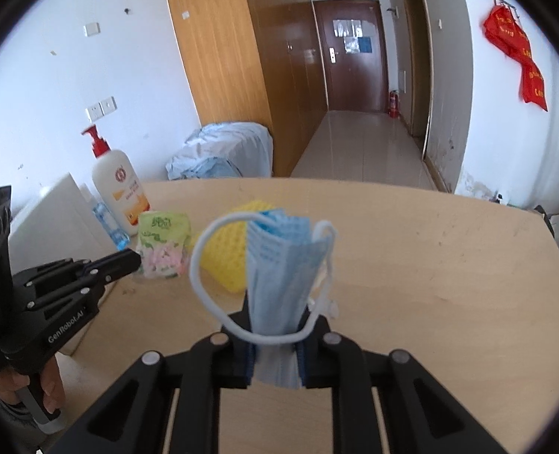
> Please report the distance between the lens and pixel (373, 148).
7 feet
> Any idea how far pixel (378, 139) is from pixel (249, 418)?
9 feet
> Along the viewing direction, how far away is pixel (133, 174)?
1 foot
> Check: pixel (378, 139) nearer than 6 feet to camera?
nope
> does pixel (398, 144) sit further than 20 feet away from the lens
nope
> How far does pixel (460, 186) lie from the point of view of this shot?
4 feet
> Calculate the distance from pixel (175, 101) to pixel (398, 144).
7 feet
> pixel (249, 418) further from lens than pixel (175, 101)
nope
